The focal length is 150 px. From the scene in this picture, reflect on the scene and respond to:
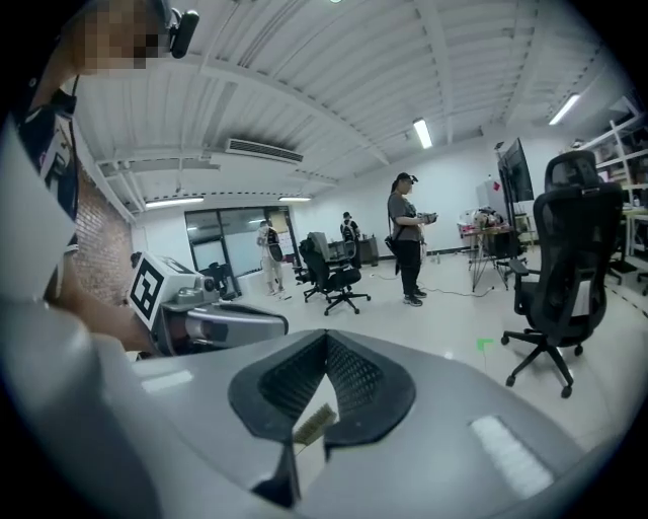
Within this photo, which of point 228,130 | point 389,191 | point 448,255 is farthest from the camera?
point 389,191

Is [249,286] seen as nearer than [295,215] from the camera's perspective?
Yes

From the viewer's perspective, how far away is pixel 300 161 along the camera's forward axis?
2649 mm

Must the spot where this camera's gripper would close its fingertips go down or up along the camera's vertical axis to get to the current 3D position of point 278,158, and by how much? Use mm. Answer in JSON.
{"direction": "up", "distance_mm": 1731}

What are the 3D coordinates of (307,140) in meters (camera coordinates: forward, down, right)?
(2.470, -2.167, -0.362)

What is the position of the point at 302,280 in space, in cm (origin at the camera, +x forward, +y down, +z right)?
(266.9, 44.3, -43.1)

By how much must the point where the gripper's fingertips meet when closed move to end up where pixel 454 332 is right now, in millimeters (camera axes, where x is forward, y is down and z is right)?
(899, 617, 1108)

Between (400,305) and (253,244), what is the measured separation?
13.075 feet

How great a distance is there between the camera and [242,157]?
1982mm

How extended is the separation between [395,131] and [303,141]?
188.0 cm

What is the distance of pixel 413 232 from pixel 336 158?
2861 millimetres

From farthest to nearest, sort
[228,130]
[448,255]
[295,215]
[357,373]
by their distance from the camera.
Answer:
1. [295,215]
2. [448,255]
3. [228,130]
4. [357,373]

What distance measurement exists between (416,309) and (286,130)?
3241 millimetres

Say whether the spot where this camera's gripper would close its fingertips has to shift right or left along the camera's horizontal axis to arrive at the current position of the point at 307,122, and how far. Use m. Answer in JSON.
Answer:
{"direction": "left", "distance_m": 0.302}

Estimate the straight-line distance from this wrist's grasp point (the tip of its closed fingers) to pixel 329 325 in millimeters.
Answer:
1808

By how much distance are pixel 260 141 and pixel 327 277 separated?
8.383 feet

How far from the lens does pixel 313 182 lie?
4.17 metres

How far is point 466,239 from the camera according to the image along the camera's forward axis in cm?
289.0

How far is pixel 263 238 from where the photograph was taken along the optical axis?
3583 mm

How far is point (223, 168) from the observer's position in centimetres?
212.0

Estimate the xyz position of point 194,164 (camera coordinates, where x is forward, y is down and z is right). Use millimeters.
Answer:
(1891, -1547, -2245)

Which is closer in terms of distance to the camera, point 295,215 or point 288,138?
point 288,138

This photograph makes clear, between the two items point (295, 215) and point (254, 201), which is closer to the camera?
point (254, 201)

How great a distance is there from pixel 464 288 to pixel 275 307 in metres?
3.04

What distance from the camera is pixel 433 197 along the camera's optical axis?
3178 millimetres

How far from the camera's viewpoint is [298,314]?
2233 mm

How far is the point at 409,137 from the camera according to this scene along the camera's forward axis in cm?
236.0
